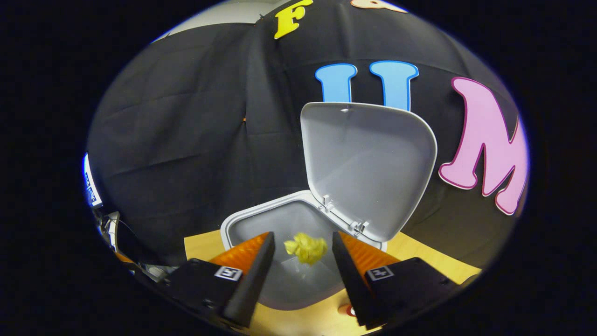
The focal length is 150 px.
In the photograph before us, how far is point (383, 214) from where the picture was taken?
0.557 ft

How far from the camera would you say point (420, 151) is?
0.326 ft

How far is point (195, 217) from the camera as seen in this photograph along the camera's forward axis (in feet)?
2.505

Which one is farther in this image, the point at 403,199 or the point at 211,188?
the point at 211,188

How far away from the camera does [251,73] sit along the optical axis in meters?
0.526

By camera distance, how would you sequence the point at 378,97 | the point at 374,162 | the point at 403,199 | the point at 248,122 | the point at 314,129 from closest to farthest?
the point at 403,199 < the point at 374,162 < the point at 314,129 < the point at 378,97 < the point at 248,122

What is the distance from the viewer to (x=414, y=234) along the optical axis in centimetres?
37.3

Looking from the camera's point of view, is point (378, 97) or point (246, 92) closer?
point (378, 97)

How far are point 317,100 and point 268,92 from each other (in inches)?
10.74

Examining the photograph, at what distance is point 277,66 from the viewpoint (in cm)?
48.8

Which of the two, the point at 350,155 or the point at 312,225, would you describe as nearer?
the point at 350,155

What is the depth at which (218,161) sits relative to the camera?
2.312 ft

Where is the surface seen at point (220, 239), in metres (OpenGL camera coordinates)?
(-0.317, -0.299, -0.470)

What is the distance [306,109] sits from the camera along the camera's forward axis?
0.227 meters

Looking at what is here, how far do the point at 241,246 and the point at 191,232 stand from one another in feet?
3.443

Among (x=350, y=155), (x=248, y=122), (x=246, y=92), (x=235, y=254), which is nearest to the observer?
(x=235, y=254)

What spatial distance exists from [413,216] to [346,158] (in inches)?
15.39

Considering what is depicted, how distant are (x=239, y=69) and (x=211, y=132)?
1.262ft

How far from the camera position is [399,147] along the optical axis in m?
0.120

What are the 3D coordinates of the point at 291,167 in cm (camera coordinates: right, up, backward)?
(-5.1, 3.0, -79.0)

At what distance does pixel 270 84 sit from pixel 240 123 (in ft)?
0.892

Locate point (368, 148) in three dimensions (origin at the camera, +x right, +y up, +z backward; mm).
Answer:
(79, 33, -159)

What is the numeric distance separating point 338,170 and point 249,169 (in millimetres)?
711
